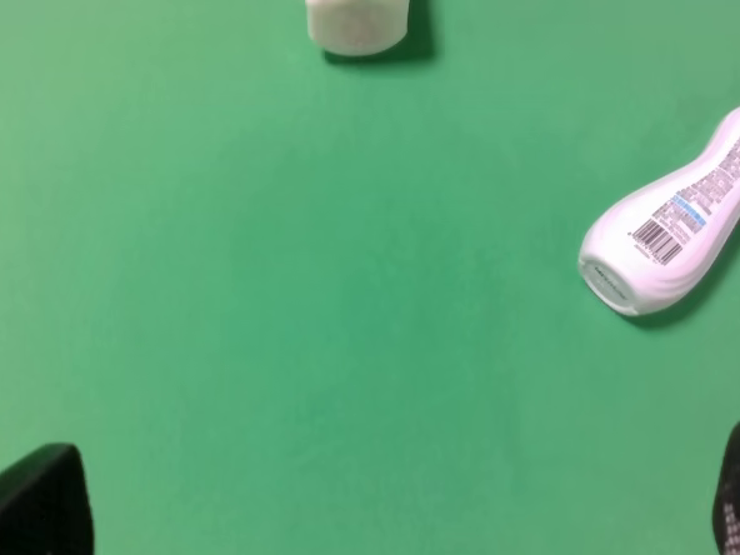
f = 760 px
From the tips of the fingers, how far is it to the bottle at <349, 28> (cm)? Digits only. 28.2
